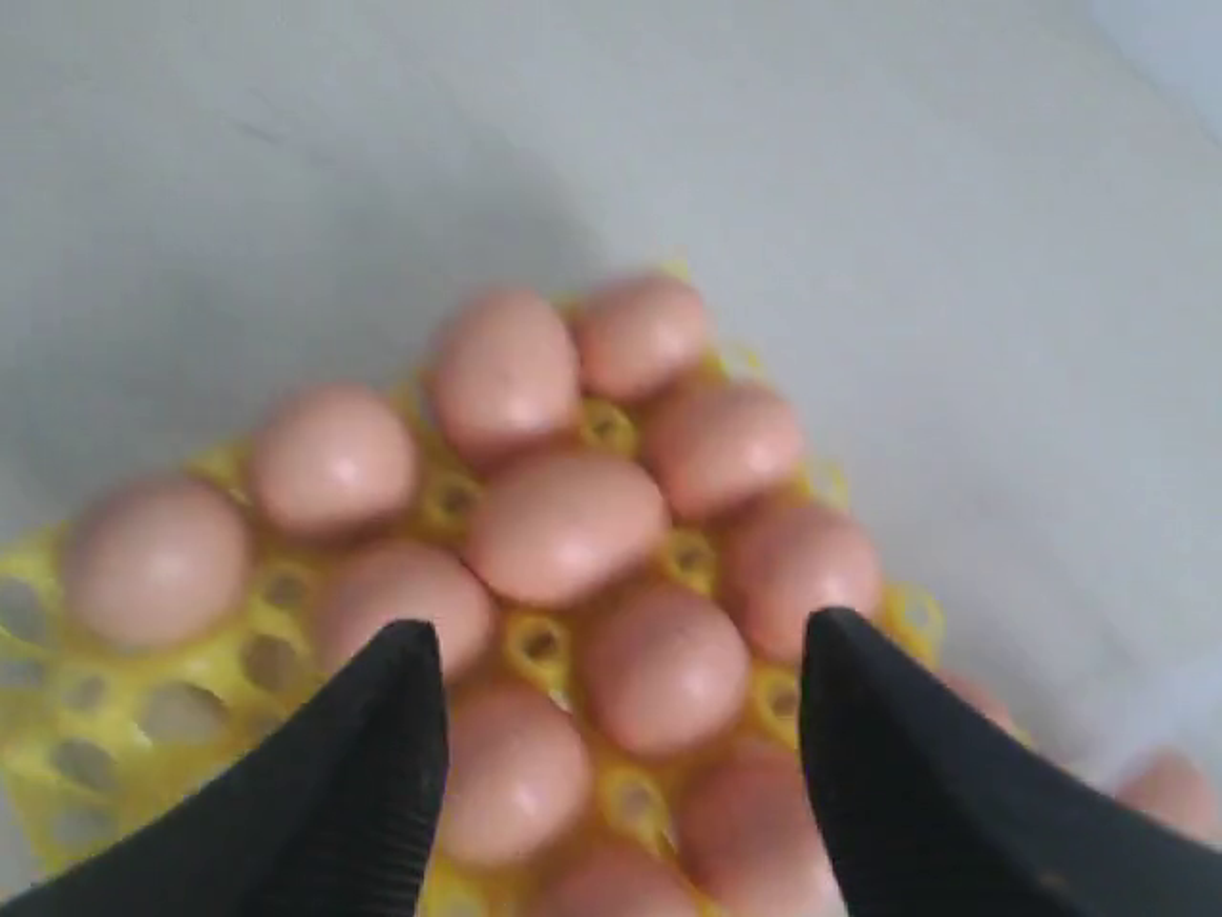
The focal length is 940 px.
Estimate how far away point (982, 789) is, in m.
0.076
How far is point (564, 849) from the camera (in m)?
0.215
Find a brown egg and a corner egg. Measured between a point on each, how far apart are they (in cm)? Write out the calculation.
Brown egg: pixel (155, 562), depth ≈ 21.8 cm
Corner egg: pixel (503, 386), depth ≈ 24.8 cm
Difference in the image plane ≈ 8.7 cm
Depth difference = 24.8 − 21.8 = 3.0 cm
Straight-line distance = √(difference in the image plane² + depth difference²) = √(8.7² + 3.0²) = 9.2 cm
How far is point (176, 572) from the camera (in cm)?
22.2
